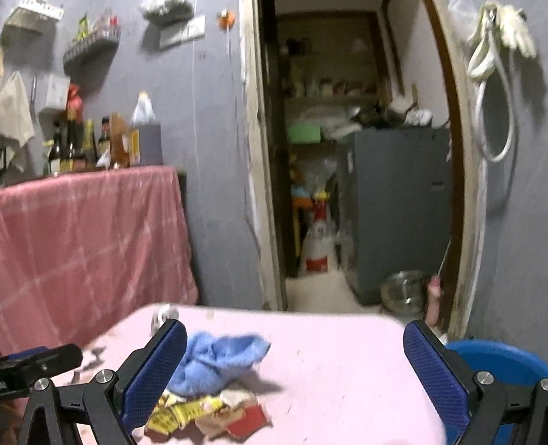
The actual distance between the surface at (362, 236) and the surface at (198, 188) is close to 28.6 inches.
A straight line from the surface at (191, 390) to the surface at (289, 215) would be 55.9 inches long.
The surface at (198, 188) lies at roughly 30.7 inches from the camera.
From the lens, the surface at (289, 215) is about 62.9 inches away.
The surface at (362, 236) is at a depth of 43.6 inches.
